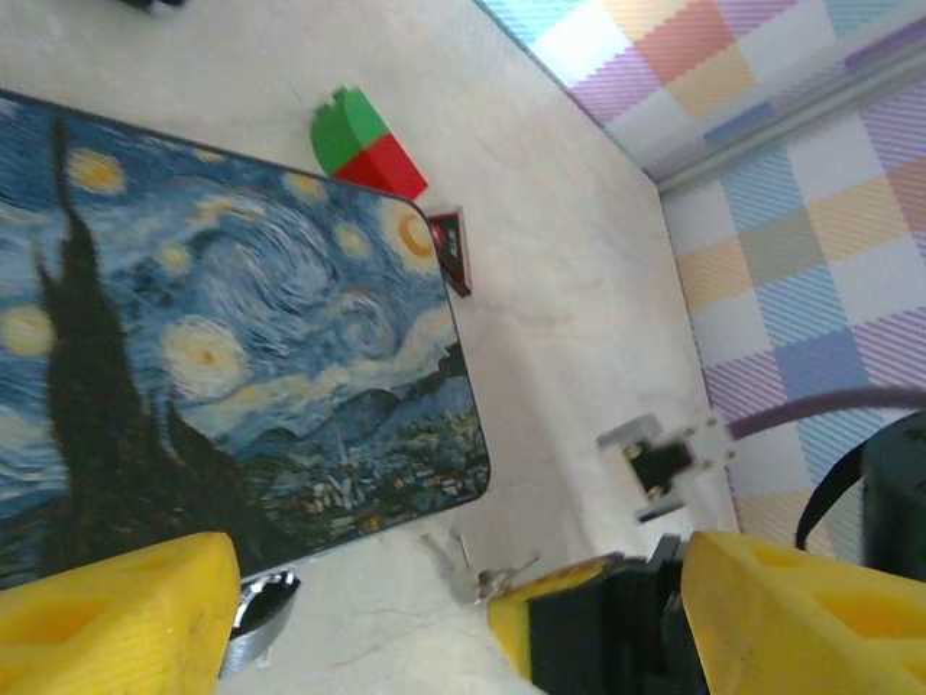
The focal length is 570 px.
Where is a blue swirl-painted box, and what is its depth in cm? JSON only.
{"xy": [219, 320], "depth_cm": 15.9}
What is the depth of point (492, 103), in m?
0.509
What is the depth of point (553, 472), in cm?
39.8
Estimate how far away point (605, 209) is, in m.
0.638
